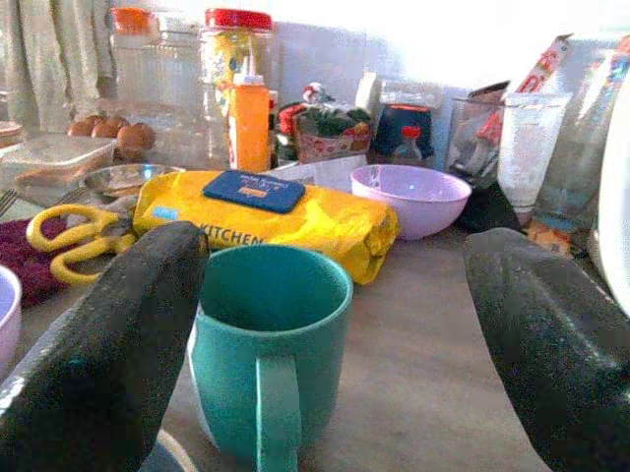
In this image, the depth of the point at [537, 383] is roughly 0.068 m.
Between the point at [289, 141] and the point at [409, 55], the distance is 0.220 m.
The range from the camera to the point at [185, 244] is 0.082 m.
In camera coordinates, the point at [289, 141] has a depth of 0.529 m.
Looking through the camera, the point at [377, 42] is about 0.586 m away.
